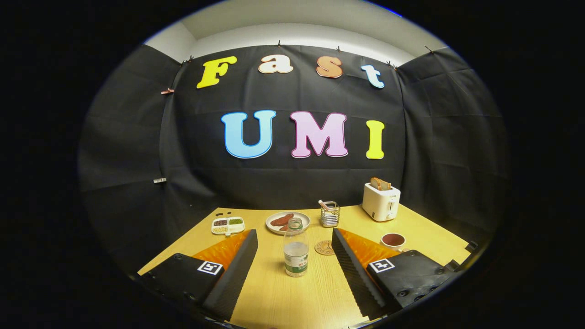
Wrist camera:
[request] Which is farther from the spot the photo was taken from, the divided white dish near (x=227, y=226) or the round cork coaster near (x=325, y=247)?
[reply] The divided white dish.
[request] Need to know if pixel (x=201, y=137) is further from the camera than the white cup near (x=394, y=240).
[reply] yes
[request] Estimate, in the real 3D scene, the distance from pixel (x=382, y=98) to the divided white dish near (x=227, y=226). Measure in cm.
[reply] Somewhere around 145 centimetres.
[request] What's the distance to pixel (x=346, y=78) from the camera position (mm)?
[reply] Maybe 889 millimetres.
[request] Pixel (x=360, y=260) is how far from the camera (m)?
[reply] I'd estimate 0.08 metres.
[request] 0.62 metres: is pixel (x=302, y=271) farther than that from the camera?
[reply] no
